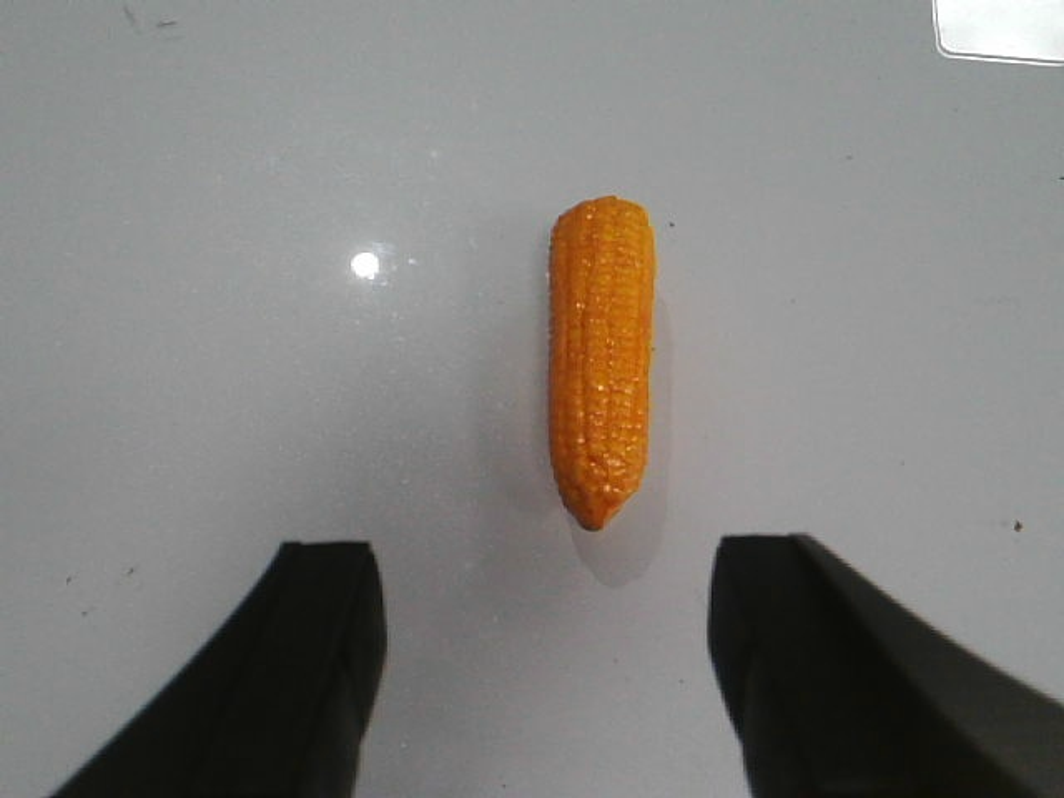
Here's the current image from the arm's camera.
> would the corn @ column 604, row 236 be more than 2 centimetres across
Yes
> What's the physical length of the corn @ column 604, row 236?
I'd say 5.1 inches.
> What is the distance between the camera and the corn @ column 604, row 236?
The depth is 12.6 inches.
